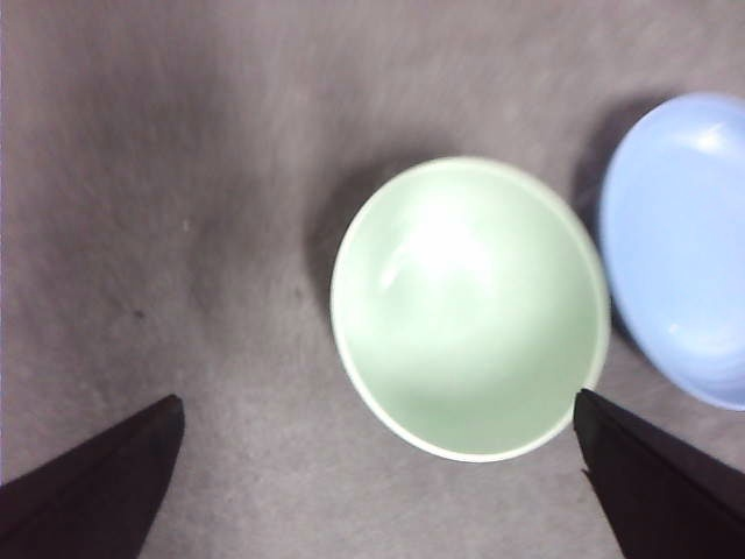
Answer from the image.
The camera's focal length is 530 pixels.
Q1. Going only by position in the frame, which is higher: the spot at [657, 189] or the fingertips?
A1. The spot at [657, 189] is higher in the frame.

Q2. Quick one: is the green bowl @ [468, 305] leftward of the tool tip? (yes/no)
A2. no

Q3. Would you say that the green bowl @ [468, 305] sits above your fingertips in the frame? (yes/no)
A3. Yes.

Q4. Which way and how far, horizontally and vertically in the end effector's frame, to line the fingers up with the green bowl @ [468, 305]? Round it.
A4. In gripper coordinates, pointing the fingers straight at the green bowl @ [468, 305] calls for a shift of 5cm to the right and 4cm down.

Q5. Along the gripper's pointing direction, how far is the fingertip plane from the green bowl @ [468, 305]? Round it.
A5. Measured along the approach axis, the fingertips are short of the green bowl @ [468, 305] by 16cm.

